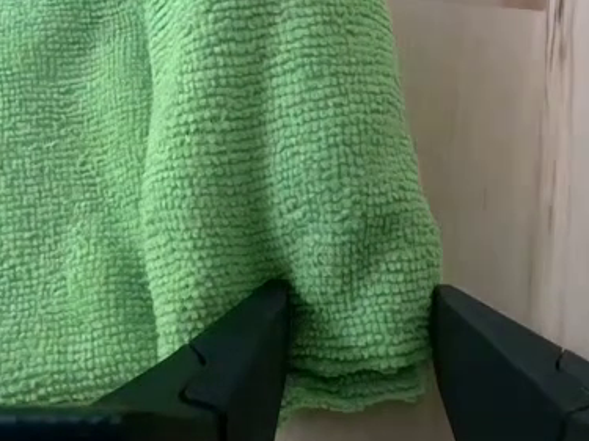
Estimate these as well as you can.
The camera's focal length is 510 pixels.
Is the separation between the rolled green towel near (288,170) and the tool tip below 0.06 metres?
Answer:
yes
